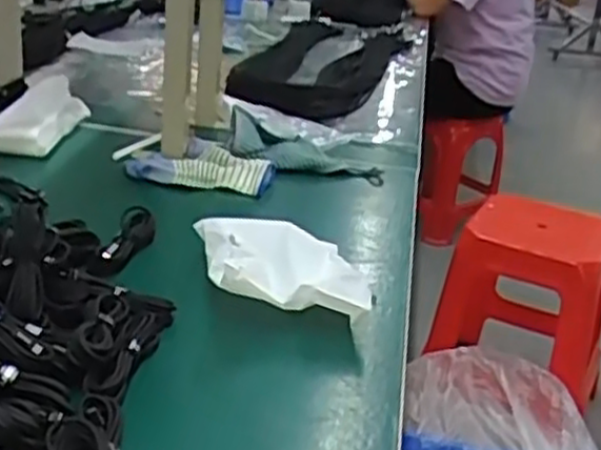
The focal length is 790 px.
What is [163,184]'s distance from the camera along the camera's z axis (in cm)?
100.1

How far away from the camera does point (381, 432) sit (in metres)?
0.61

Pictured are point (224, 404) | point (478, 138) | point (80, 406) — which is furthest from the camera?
point (478, 138)

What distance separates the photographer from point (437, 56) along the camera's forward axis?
218.3cm

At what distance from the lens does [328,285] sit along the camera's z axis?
0.72m

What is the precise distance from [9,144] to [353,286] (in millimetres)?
541

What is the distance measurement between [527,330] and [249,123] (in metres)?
1.37

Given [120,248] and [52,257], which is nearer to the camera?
[52,257]

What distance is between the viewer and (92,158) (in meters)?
1.08

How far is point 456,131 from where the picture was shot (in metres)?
2.45

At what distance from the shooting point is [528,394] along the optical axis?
4.880ft

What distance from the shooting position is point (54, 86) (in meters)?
1.10

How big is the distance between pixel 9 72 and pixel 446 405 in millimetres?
995

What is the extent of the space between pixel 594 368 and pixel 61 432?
178.7 centimetres

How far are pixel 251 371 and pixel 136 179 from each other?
0.41 meters

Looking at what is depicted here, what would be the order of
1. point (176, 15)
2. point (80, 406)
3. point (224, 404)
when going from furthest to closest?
point (176, 15), point (224, 404), point (80, 406)

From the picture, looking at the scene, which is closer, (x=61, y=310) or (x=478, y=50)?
(x=61, y=310)

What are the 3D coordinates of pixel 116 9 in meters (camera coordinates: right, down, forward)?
(-0.408, -0.477, 1.752)

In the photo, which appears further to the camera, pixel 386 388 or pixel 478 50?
pixel 478 50

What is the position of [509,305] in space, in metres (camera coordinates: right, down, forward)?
(0.559, 0.215, 2.119)

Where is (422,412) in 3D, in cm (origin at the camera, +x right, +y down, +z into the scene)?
(22.8, 35.1, 148.3)

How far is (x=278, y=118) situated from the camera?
1.22 meters

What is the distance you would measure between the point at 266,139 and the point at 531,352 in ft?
4.64
